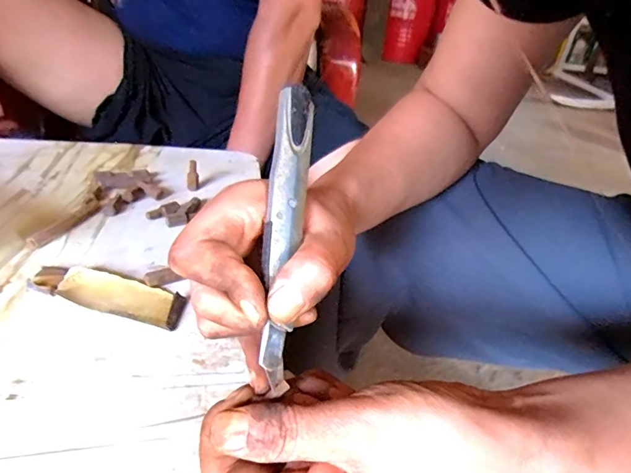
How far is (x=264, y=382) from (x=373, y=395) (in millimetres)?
48

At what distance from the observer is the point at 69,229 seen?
34.7 centimetres

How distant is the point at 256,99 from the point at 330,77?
25.5cm

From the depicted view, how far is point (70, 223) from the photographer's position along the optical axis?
34.8cm

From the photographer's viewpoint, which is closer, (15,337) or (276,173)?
(276,173)

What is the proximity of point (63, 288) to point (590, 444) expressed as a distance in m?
0.303

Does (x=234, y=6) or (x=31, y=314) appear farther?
(x=234, y=6)

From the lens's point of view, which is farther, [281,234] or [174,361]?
[174,361]

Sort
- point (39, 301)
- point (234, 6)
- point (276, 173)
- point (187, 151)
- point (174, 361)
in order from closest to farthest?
point (276, 173) → point (174, 361) → point (39, 301) → point (187, 151) → point (234, 6)

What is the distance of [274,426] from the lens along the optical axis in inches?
6.62

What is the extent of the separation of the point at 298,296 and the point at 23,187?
34.6cm

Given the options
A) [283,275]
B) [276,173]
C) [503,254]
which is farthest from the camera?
[503,254]

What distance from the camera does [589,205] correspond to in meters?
0.424

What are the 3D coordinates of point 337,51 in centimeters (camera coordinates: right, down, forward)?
(4.2, -36.3, 86.1)

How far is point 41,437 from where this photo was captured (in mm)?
206

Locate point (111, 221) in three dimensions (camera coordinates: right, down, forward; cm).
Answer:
(-17.3, -1.3, 37.0)

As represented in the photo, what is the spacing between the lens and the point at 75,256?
0.326 metres

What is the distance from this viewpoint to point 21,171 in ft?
1.396

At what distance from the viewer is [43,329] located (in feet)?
0.857

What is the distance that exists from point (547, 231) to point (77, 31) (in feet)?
2.387

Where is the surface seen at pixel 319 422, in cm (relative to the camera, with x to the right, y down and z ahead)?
(0.1, 7.0, 16.6)

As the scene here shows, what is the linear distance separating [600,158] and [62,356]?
2.061 metres

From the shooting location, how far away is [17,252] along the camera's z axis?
319 mm
